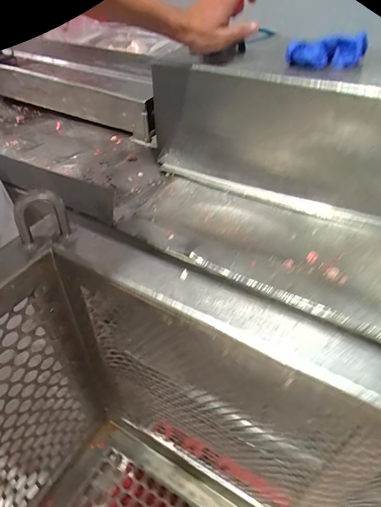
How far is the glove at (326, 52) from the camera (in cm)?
56.1
